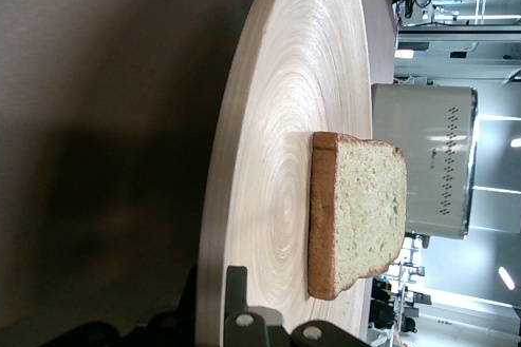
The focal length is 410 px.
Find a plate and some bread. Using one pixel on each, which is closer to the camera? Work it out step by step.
Plate: pixel (294, 89), depth ≈ 23.3 cm
Bread: pixel (357, 215), depth ≈ 29.9 cm
Depths: 23.3 < 29.9
Closer: plate
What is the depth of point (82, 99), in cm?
13.0
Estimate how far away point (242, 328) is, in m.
0.11
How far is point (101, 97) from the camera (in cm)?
13.8
